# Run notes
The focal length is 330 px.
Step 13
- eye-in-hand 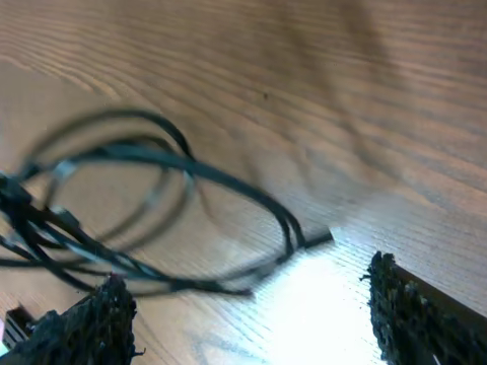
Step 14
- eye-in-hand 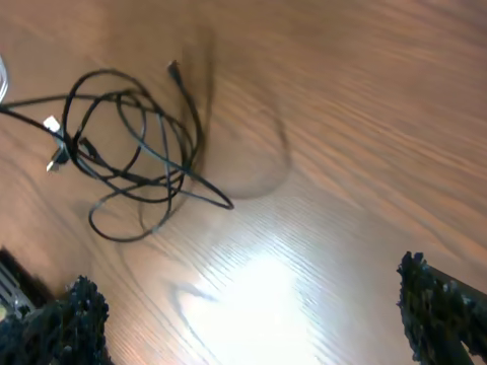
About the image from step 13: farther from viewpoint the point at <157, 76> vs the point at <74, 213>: the point at <74, 213>
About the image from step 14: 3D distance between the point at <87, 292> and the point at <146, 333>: 0.426 metres
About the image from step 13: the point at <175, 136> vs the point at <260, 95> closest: the point at <260, 95>
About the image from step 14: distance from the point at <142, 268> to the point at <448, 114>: 0.418 metres
